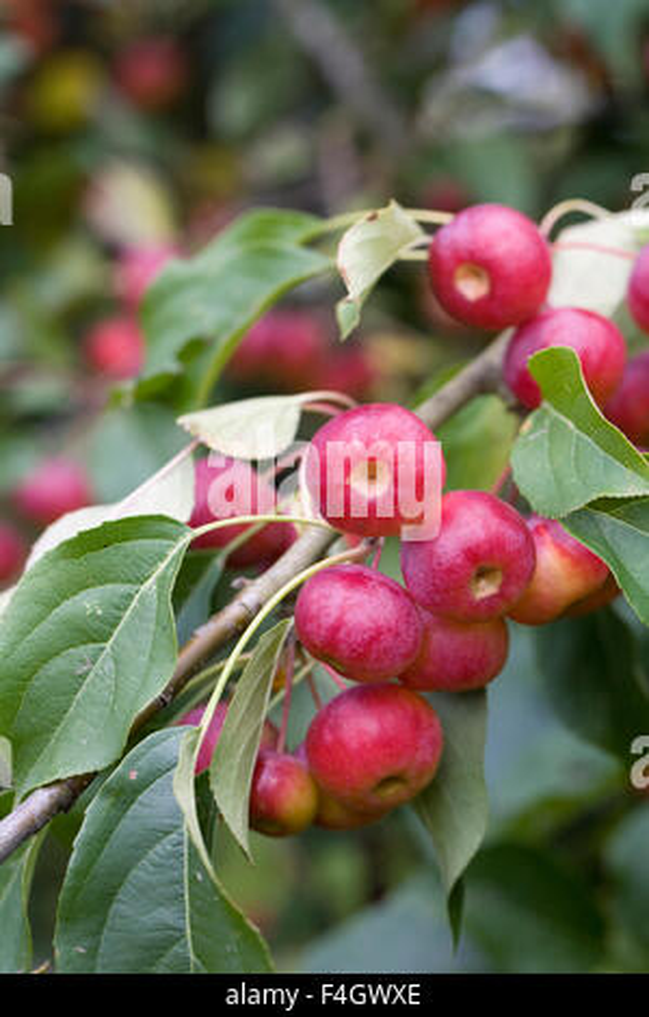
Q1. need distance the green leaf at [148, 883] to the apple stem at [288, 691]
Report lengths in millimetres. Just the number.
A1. 60

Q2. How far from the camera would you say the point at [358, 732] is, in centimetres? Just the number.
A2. 44.6

